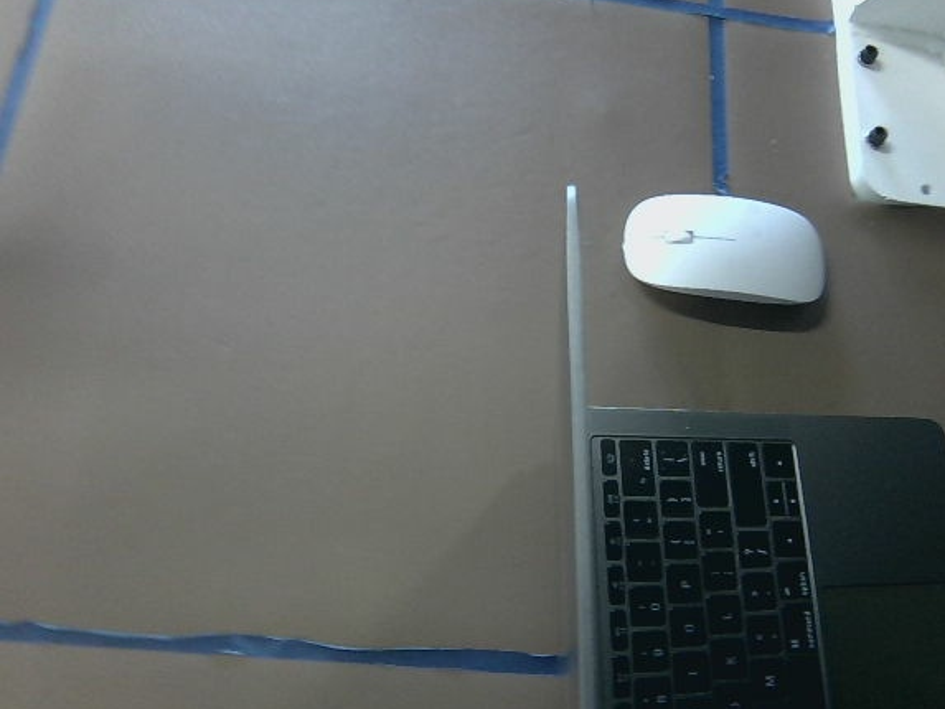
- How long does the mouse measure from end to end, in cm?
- 11.1 cm
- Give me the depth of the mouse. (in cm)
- 40.6 cm
